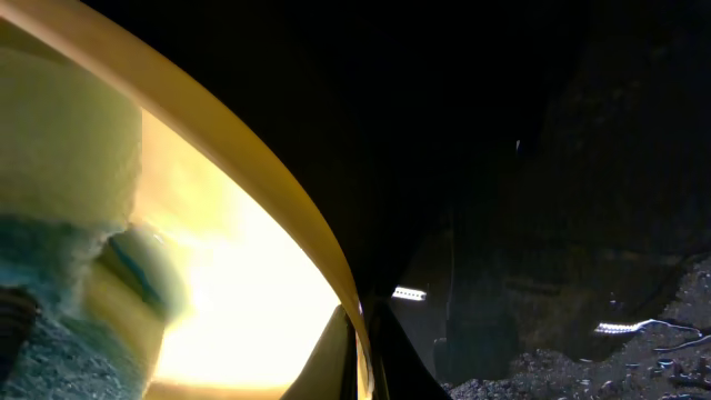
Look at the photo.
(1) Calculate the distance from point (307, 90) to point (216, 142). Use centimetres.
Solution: 2.2 cm
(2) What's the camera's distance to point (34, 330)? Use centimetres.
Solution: 7.5 cm
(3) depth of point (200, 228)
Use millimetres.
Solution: 99 mm
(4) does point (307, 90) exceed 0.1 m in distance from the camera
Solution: No
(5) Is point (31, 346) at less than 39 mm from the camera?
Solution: No
